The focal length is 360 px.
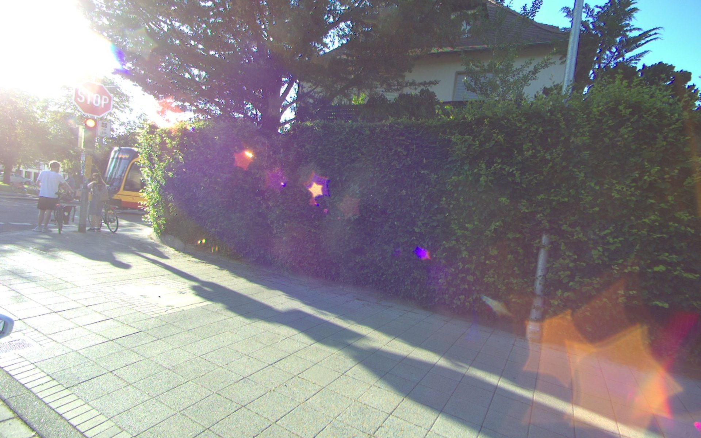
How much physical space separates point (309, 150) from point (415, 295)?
10.0 ft

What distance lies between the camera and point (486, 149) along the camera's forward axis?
493 cm

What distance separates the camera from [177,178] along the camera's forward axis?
8.13 meters

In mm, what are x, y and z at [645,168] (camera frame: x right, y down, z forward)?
(3383, -667, 4152)

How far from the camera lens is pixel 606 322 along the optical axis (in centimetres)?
451

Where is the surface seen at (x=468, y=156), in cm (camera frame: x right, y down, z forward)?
(165, -98, 508)

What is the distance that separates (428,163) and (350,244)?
191cm

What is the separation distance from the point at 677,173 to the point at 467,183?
7.44 feet

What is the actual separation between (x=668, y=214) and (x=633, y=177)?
0.55 metres

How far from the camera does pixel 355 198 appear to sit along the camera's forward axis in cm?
609

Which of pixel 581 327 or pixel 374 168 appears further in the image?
pixel 374 168

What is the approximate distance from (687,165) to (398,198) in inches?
135

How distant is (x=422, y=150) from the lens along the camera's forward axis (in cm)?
552

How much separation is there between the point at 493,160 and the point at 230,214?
5.28m

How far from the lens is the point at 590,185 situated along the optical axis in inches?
171

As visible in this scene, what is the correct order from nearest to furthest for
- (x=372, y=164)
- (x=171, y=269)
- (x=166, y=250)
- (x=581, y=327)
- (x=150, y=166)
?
(x=581, y=327), (x=372, y=164), (x=171, y=269), (x=166, y=250), (x=150, y=166)

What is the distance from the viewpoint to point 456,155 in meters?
5.14

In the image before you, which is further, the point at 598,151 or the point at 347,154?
the point at 347,154

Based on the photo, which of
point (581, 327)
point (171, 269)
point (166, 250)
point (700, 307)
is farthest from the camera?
point (166, 250)

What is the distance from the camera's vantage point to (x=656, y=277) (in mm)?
4131

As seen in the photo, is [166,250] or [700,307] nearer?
[700,307]

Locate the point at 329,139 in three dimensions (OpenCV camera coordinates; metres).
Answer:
(-0.39, -1.50, 6.31)

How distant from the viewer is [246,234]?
24.6ft
